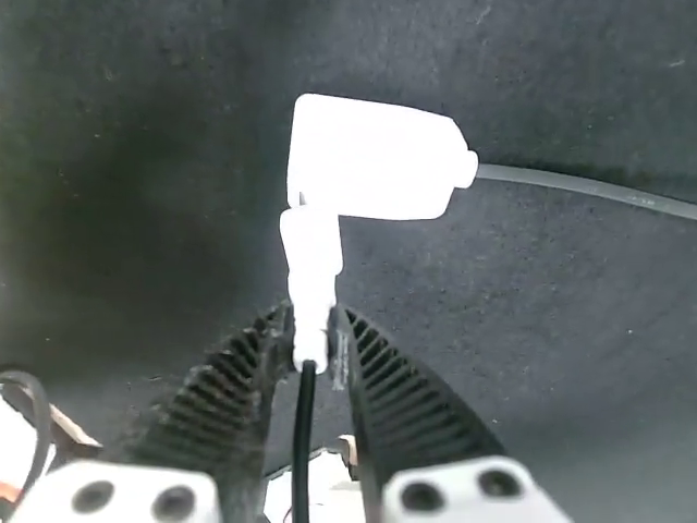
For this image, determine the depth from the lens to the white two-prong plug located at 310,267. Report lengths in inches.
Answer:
5.1
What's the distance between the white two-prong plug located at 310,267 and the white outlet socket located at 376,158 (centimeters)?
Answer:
3.6
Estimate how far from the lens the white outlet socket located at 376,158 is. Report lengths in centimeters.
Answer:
13.8
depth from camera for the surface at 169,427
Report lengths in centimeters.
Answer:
8.7
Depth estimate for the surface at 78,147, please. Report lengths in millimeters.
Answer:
159
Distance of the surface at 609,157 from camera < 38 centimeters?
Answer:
Yes
